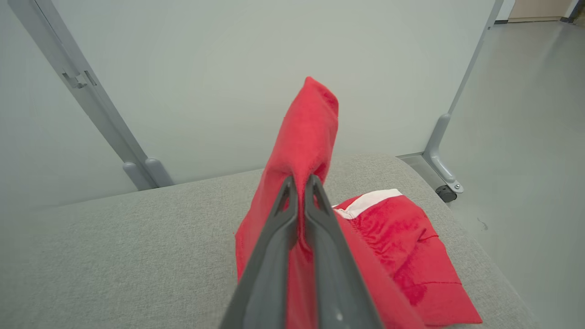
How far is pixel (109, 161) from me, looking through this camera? It's 0.641 metres away.
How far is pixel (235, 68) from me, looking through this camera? It's 0.533 metres away.
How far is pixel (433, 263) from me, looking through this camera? It's 0.243 metres away.
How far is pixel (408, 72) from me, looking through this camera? It's 0.617 metres away.
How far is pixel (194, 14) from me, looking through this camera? It's 0.450 metres away.
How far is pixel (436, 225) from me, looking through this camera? It's 0.321 metres away.
